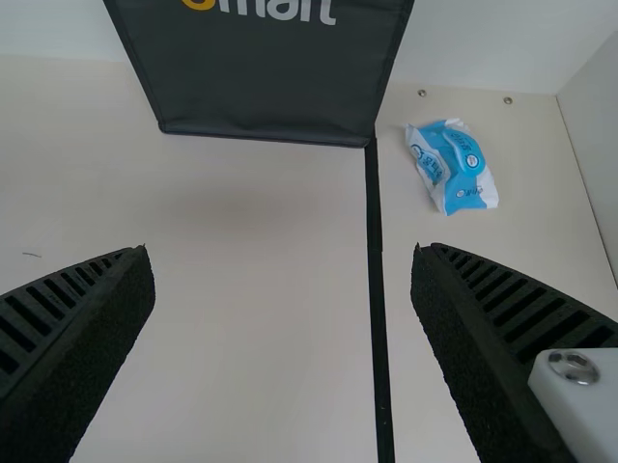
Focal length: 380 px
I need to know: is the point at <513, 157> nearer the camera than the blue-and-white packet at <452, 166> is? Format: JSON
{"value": false}
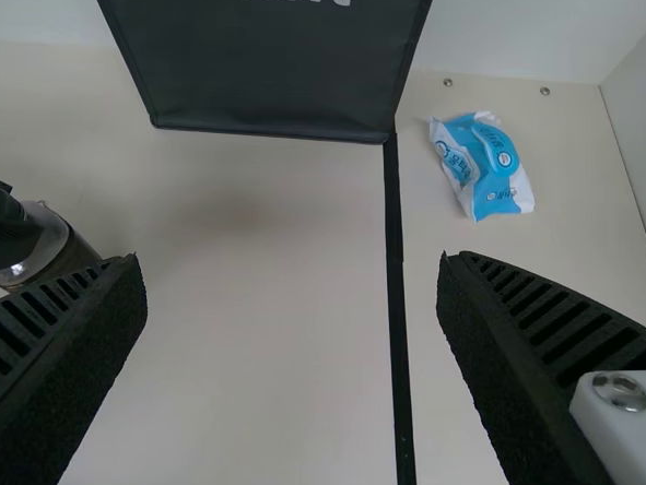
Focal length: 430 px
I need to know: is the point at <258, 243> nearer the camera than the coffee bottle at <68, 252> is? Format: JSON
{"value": false}
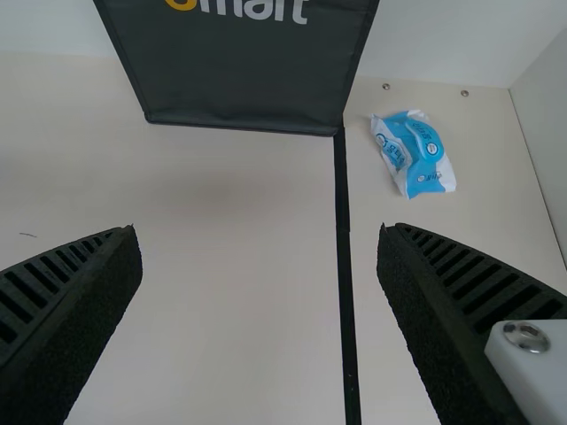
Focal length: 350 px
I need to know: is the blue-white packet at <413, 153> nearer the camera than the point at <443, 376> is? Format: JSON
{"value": false}
